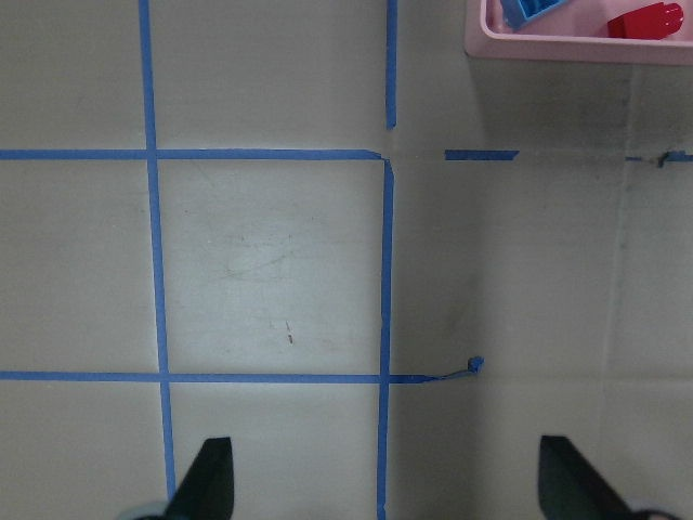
**What distance is pixel (251, 343) from the camera at? (Unit: centimeters) Reply in plain English.**
Along the camera's viewing axis, pixel (251, 343) is 54.2 cm out.

**Between pixel (354, 483) and pixel (572, 478), what's closest to the camera? Reply in plain English.**
Comparing pixel (354, 483) and pixel (572, 478), the smaller distance from the camera belongs to pixel (572, 478).

**Checking: how far is pixel (432, 444) from my camera right now? (Unit: centimeters) Reply in plain English.**
In this image, the depth of pixel (432, 444) is roughly 56.2 cm.

